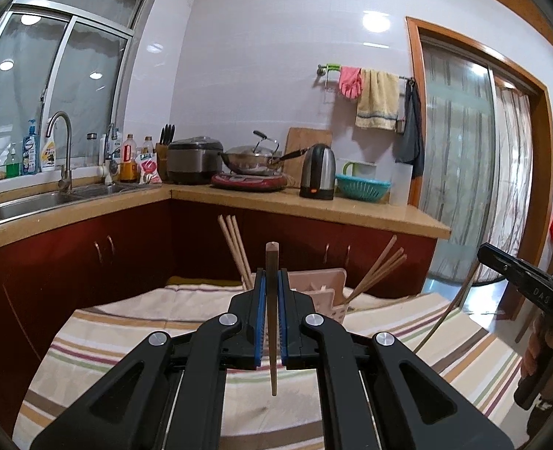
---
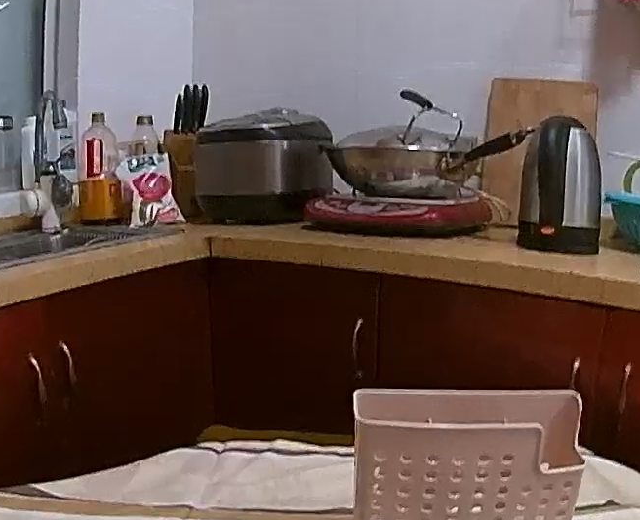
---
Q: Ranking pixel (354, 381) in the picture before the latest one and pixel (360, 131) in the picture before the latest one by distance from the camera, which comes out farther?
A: pixel (360, 131) in the picture before the latest one
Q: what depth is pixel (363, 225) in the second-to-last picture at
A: 70.8 cm
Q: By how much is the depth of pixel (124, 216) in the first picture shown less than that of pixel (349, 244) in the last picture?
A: 30.4 cm
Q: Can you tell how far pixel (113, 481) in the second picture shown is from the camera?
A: 60.6 cm
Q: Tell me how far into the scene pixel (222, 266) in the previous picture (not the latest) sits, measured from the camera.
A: 91.5 cm
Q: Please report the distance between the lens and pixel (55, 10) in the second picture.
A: 148.6 cm
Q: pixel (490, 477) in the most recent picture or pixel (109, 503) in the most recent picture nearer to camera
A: pixel (490, 477) in the most recent picture
